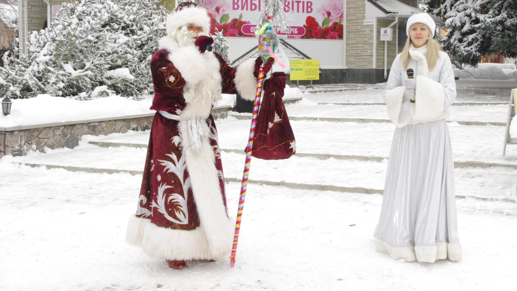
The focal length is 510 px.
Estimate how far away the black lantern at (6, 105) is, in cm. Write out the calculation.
Edges: (5, 94), (7, 114)
Physical span ≈ 28.3 cm
Span in pixels = sqrt((7 - 5)^2 + (114 - 94)^2) = 20 px
Depth = focal length * physical span / span in pixels = 510 * 28.3 / 20 = 721.6 cm
